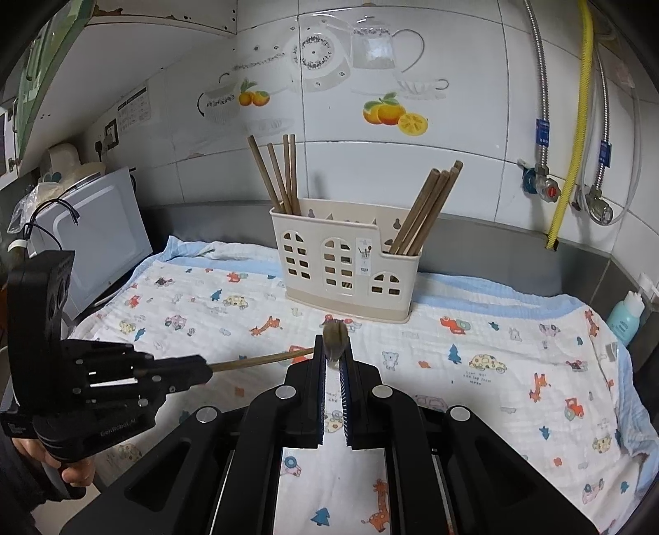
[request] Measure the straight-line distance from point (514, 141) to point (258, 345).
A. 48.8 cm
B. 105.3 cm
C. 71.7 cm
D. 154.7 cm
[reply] A
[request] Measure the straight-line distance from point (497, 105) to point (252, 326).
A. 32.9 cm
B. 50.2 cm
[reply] B
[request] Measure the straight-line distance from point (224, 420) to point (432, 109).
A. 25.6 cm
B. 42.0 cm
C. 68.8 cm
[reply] B
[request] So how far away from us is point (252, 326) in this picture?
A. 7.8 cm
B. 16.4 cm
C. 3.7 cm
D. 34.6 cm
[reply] D
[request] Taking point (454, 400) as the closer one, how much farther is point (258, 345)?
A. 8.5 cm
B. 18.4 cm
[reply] A
